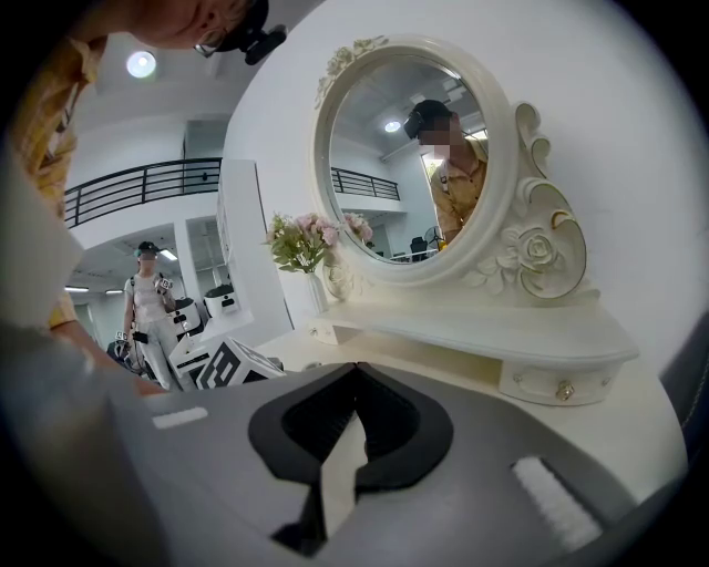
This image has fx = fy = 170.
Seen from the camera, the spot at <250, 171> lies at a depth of 92.4 cm.
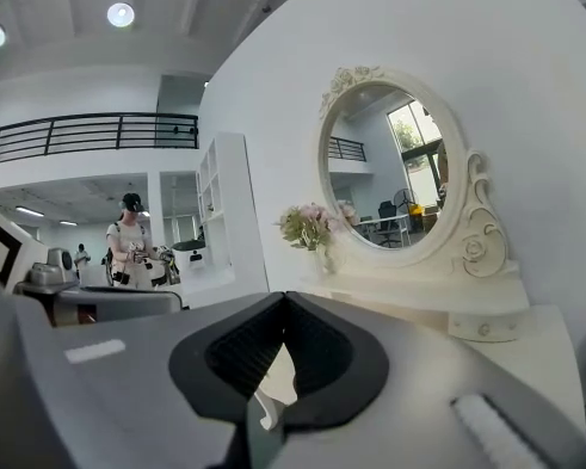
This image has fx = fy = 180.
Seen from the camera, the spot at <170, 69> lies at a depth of 233.8 cm.
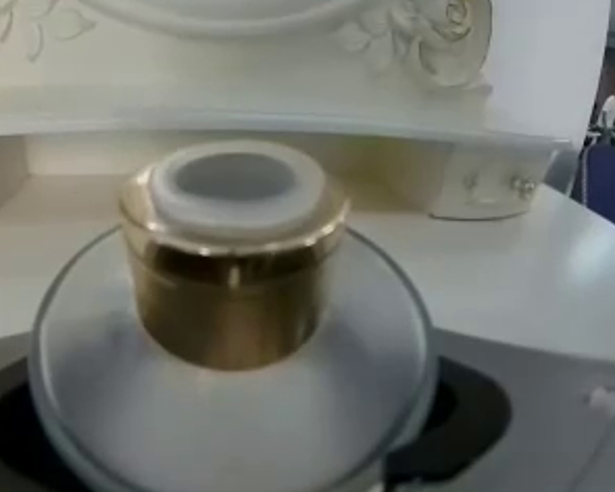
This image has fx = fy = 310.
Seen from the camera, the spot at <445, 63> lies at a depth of 31.7 cm.
